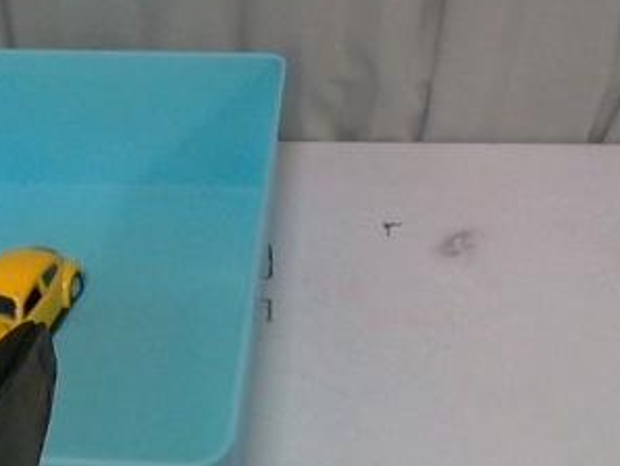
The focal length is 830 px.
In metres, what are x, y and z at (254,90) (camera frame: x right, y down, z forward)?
(-0.034, -0.088, 0.504)

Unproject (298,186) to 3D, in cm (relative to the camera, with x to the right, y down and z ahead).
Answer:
(-0.8, -3.4, 59.5)

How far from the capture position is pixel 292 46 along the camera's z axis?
520 millimetres

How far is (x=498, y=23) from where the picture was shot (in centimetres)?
51.0

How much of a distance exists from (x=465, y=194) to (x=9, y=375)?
20.66 inches

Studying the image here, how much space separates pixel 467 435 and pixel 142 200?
25.8cm

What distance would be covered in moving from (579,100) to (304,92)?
0.597 ft

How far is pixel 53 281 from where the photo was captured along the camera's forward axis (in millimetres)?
438

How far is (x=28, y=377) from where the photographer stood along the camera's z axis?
9.3 centimetres

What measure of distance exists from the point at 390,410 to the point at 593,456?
0.326 feet

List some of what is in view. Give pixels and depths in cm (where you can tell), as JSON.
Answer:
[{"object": "light blue box", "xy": [167, 105]}, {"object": "yellow beetle toy", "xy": [7, 302], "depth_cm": 40.9}, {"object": "white worktop", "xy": [552, 373], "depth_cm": 44.9}]

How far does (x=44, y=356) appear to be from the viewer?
10.1cm

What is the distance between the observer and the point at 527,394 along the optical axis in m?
0.438

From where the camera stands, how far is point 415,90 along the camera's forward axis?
0.541 m

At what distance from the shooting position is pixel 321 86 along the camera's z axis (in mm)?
539

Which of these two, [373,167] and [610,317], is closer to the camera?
[610,317]

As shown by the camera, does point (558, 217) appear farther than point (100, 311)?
Yes

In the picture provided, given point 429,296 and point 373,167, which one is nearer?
point 429,296
